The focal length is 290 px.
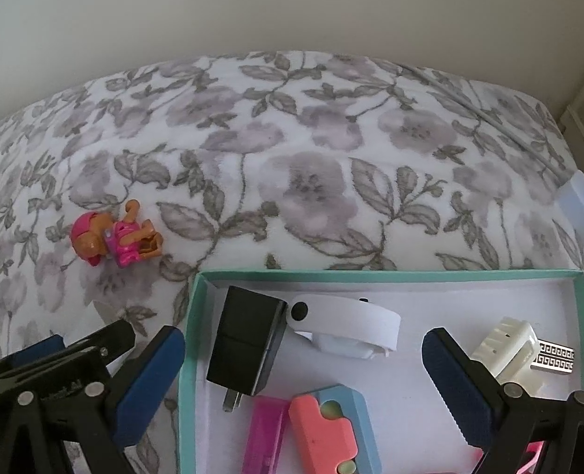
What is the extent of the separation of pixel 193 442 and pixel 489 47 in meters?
0.510

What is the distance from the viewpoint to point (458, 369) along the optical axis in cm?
7.1

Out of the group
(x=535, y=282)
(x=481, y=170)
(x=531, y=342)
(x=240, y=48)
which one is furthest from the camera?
(x=240, y=48)

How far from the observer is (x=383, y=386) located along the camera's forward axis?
14.8 cm

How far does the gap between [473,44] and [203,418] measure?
1.587 feet

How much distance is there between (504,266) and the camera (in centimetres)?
17.8

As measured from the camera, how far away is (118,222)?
179mm

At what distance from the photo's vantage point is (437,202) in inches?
7.66

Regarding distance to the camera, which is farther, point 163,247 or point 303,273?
point 163,247

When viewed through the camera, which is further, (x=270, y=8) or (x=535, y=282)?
(x=270, y=8)

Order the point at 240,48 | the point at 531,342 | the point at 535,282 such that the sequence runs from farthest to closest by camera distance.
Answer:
the point at 240,48, the point at 535,282, the point at 531,342

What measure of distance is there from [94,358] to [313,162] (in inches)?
7.21

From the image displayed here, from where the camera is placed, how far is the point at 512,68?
268 millimetres

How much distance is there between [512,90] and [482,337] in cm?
34.1

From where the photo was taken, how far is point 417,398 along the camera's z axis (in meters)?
0.143

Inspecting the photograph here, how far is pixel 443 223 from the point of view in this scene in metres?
0.192

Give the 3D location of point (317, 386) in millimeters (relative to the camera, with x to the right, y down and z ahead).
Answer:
(14, 87, 151)

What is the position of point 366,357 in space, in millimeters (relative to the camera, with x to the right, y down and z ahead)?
(43, 70, 154)

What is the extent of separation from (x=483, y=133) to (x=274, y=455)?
32.4 cm

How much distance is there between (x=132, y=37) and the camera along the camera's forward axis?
286 millimetres

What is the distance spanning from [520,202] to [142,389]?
291mm

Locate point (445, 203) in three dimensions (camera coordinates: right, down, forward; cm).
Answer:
(11.5, -2.6, 19.4)
